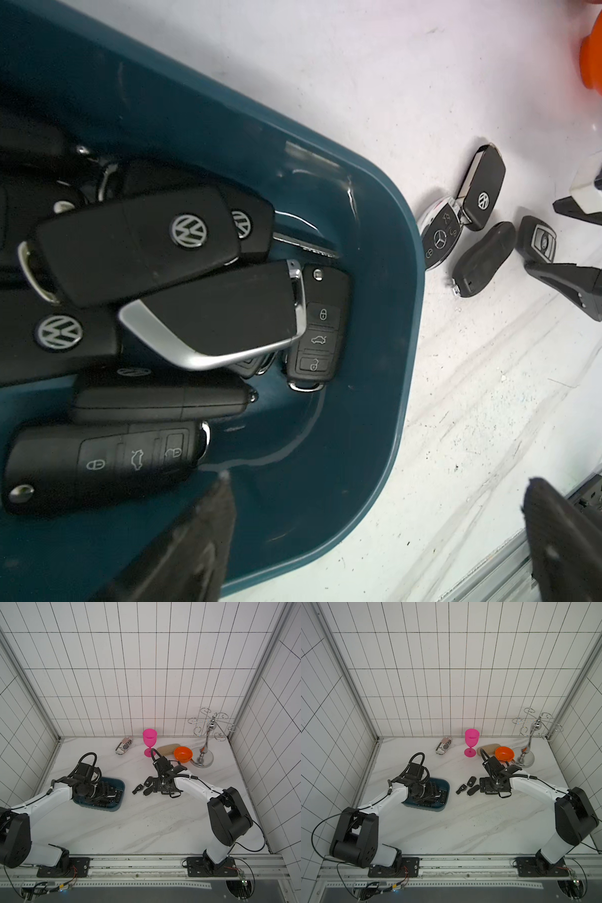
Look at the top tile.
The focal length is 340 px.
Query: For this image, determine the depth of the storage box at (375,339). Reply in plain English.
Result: The camera is 19.3 centimeters from the storage box at (375,339).
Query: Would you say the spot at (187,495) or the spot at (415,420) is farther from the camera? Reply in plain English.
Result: The more distant is the spot at (415,420).
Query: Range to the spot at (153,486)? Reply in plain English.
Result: 18.3 centimeters or so.
